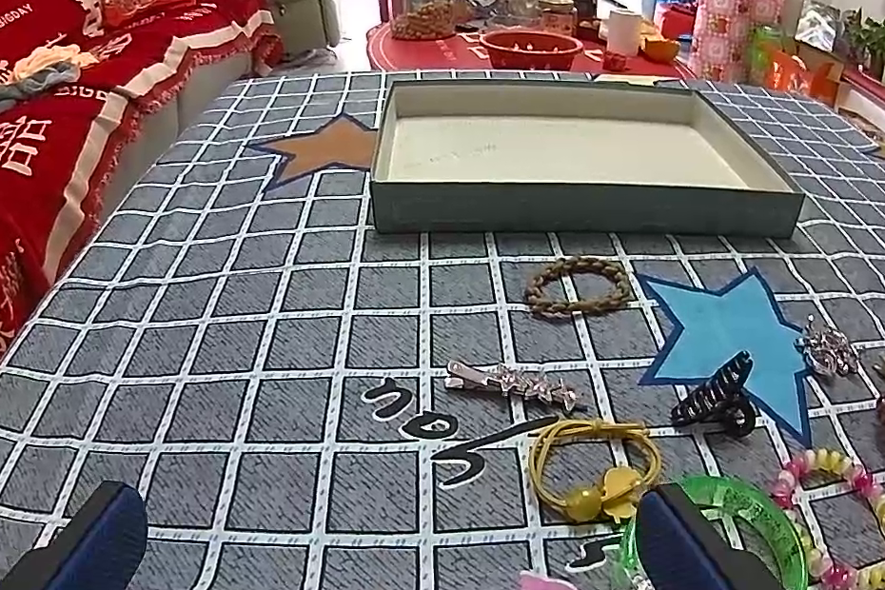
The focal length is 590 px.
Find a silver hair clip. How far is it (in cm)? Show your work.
Pixel: (501, 378)
Opposite edges: (446, 370), (577, 396)
Apparent size = sqrt((577 - 446)**2 + (396 - 370)**2) = 134 px
Real size ~ 5.8 cm
Distance = focal length * real size / apparent size = 590 * 5.8 / 134 = 25.5 cm
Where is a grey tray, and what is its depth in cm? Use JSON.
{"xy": [469, 154], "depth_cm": 43.7}
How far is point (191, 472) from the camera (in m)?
0.23
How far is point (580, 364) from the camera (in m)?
0.26
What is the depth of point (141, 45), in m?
1.46
